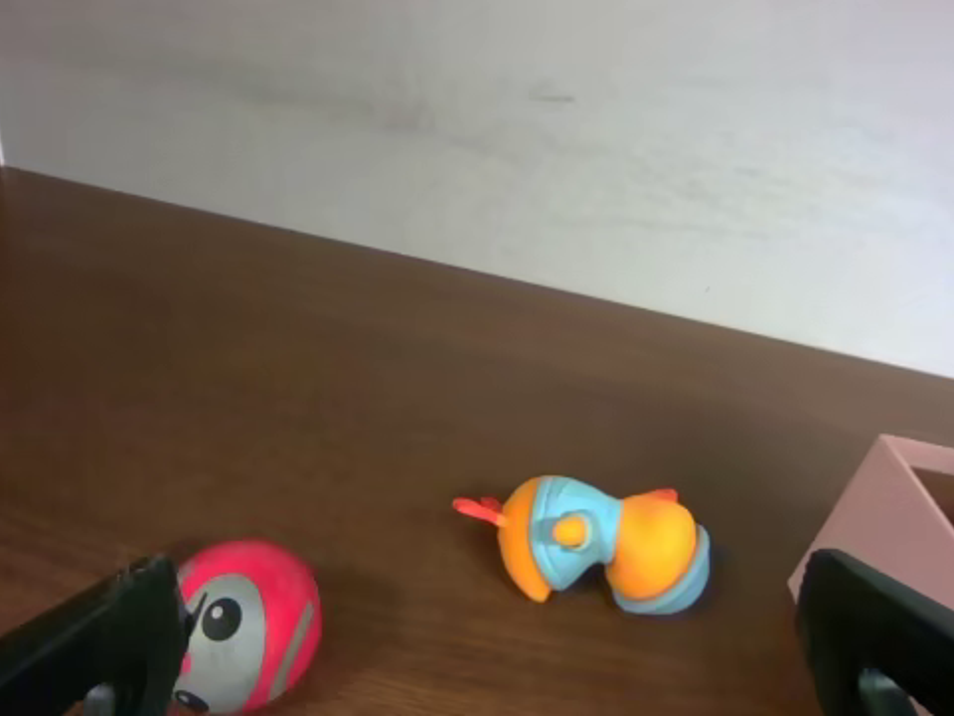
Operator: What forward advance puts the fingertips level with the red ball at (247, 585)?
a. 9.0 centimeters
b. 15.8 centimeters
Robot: a. 9.0 centimeters
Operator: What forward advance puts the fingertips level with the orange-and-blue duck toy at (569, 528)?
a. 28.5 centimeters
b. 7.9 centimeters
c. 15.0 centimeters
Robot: c. 15.0 centimeters
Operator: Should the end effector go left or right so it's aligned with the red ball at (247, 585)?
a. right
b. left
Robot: b. left
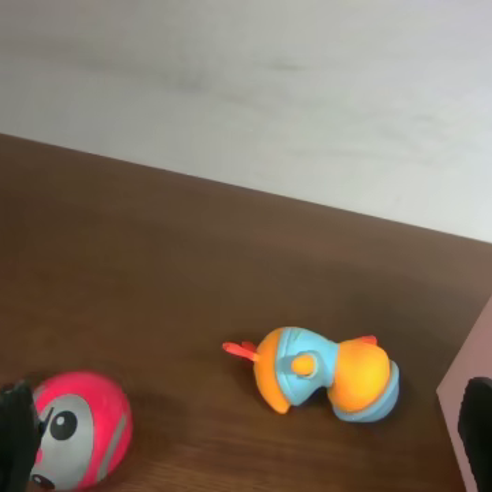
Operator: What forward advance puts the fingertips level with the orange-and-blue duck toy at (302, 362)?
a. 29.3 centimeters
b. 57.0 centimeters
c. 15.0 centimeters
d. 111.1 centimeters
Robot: c. 15.0 centimeters
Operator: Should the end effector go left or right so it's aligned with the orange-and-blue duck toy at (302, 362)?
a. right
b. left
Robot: a. right
